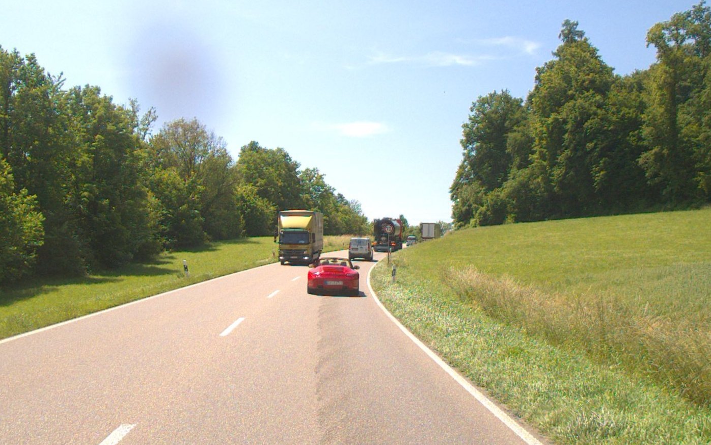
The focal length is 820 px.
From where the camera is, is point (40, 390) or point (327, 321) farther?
point (327, 321)

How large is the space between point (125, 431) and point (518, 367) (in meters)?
5.23

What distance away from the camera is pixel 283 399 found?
8.69m

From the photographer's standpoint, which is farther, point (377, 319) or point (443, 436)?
point (377, 319)

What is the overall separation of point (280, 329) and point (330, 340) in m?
2.24

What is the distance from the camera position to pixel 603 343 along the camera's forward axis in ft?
48.7

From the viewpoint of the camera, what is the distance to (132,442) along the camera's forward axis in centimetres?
650

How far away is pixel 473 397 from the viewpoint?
9093 millimetres

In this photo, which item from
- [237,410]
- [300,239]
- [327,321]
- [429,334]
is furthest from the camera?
[300,239]

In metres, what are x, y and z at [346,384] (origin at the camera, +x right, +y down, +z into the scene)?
(-0.10, 1.84, 9.78)

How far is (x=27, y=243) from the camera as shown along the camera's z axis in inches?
2080

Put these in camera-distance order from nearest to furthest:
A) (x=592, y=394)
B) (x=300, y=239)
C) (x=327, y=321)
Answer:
1. (x=592, y=394)
2. (x=327, y=321)
3. (x=300, y=239)

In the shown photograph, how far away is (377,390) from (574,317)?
994 cm

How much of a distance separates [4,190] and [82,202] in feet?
50.4

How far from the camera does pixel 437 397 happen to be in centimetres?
895

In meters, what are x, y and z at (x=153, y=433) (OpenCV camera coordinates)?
(-1.73, 1.72, 6.93)

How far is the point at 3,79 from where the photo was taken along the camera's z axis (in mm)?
62533

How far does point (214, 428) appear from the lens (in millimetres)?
7117

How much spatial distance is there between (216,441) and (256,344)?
7221 millimetres

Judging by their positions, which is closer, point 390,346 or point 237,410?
point 237,410

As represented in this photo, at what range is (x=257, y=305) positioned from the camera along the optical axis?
2338 centimetres

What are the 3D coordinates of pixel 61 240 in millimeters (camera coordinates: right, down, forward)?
(-21936, 1247, 60595)

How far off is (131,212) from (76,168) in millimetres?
5628
